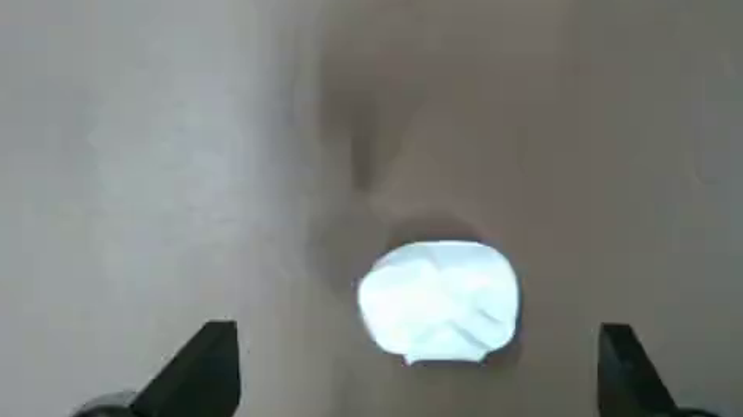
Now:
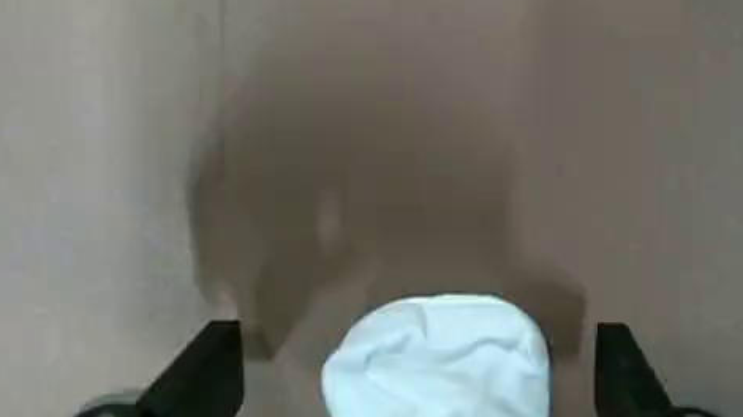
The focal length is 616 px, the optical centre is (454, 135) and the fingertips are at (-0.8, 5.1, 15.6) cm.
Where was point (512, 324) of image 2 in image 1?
[493, 261]
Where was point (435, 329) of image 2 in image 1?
[438, 263]
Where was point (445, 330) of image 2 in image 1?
[445, 264]
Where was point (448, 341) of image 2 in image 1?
[447, 271]
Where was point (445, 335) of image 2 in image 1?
[445, 267]
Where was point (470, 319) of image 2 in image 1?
[463, 257]
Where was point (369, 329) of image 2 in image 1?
[392, 260]
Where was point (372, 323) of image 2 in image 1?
[394, 257]
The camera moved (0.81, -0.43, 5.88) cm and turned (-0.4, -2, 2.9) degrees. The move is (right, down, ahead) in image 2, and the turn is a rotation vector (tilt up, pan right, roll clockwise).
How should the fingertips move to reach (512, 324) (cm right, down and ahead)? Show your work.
Match in image 1: (493, 261)
Lens distortion: small
Corrected for the turn = (493, 261) rotated by (0.4, 2, -2.9) degrees = (521, 254)
Parallax in y = 254 − 324 = -70 px
Pixels from centre = 254 − 135 = 119 px
Depth = (focal length × move down − pixels from centre × move ahead) ÷ parallax = (616 × (-0.43) − 119 × 5.88) ÷ (-70) = (-264.88 − 699.72) ÷ (-70) = -964.6 ÷ (-70) = 13.8 cm
Right of the camera = (x − centre x) × depth ÷ focal length = (512 − 454) × 13.8 ÷ 616 = 1.3 cm
Down from the camera = (y − centre y) × depth ÷ focal length = (324 − 135) × 13.8 ÷ 616 = 4.2 cm
From the fingertips = (right, down, depth) − fingertips = (1.3, 4.2, 13.8) − (-0.8, 5.1, 15.6) = (2.1, -0.9, -1.8) cm
Would closing now pinch that exact spot? maybe
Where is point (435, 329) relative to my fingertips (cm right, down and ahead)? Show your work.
Match in image 1: (438, 263)
Lens distortion: small
Corrected for the turn = (438, 263) rotated by (0.4, 2, -2.9) degrees = (466, 259)
Parallax in y = 259 − 329 = -70 px
Pixels from centre = 259 − 135 = 124 px
Depth = (focal length × move down − pixels from centre × move ahead) ÷ parallax = (616 × (-0.43) − 124 × 5.88) ÷ (-70) = (-264.88 − 729.12) ÷ (-70) = -994 ÷ (-70) = 14.2 cm
Right of the camera = (x − centre x) × depth ÷ focal length = (435 − 454) × 14.2 ÷ 616 = -0.4 cm
Down from the camera = (y − centre y) × depth ÷ focal length = (329 − 135) × 14.2 ÷ 616 = 4.5 cm
From the fingertips = (right, down, depth) − fingertips = (-0.4, 4.5, 14.2) − (-0.8, 5.1, 15.6) = (0.4, -0.6, -1.4) cm
Would closing now pinch that exact spot? yes
